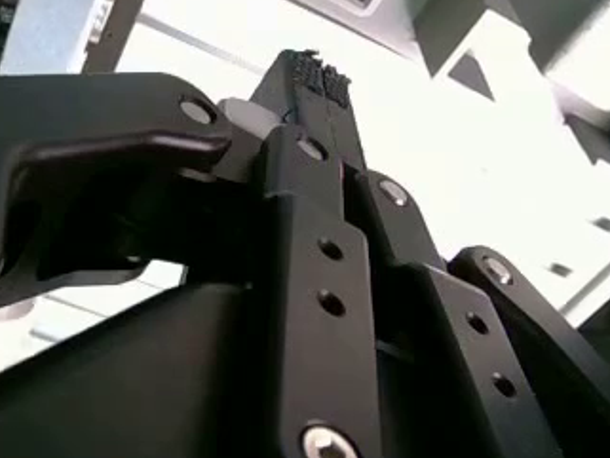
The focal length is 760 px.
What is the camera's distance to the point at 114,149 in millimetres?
101

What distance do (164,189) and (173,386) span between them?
4.3 centimetres

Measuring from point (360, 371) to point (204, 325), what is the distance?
1.9 centimetres

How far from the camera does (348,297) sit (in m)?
0.095

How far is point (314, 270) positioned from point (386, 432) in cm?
2.1

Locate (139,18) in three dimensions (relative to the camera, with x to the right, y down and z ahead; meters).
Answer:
(-0.077, -0.098, 0.346)

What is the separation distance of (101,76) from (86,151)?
0.064ft

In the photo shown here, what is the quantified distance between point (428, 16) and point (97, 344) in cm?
30.2

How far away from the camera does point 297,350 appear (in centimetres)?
8.0

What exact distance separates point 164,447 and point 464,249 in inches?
3.09

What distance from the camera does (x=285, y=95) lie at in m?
0.156

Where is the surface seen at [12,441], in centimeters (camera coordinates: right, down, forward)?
(-2.5, 1.8, 6.2)

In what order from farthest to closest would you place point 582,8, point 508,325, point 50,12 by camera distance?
point 582,8, point 50,12, point 508,325

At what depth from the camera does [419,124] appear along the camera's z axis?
15.46 inches

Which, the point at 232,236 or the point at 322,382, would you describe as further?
the point at 232,236

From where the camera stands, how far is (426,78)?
37.5 centimetres

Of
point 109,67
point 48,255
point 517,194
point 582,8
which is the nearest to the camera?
point 48,255

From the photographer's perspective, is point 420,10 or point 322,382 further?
point 420,10

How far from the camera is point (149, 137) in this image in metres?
0.105

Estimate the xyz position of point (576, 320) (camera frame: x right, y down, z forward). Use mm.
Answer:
(172, 58, 493)

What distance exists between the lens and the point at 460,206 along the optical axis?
0.430m

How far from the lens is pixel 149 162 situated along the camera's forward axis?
0.108m

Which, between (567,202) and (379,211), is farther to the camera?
(567,202)
